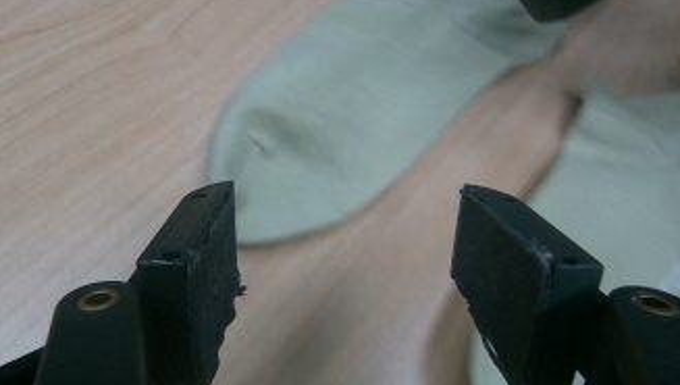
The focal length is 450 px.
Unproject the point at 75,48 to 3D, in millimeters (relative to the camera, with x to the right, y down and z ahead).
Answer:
(-112, -61, 184)

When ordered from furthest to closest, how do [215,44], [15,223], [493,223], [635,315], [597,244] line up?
[215,44] > [597,244] > [15,223] > [493,223] > [635,315]

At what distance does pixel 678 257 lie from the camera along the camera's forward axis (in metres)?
0.18

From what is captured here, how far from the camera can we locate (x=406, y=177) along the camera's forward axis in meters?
0.18

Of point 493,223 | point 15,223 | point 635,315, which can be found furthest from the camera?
point 15,223

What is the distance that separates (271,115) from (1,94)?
0.11m

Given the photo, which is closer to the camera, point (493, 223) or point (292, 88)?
point (493, 223)

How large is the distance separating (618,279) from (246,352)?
0.444 feet

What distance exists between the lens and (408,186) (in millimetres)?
178

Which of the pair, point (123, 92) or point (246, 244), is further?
point (123, 92)

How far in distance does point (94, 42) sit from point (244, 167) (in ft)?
0.30

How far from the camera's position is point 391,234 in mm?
167

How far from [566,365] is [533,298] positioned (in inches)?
0.53

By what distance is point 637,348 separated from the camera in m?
0.06

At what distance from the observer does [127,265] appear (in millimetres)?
147

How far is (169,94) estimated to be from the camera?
18.1 cm

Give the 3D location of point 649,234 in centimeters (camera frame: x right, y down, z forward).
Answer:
(11.7, 1.6, 17.9)

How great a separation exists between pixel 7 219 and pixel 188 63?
0.302 ft

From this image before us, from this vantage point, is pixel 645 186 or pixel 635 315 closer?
pixel 635 315

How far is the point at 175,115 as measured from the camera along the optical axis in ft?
0.58

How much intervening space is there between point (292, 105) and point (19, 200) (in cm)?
10.8

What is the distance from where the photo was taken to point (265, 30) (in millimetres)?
204

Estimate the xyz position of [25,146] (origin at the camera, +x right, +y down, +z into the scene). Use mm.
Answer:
(-118, -17, 161)
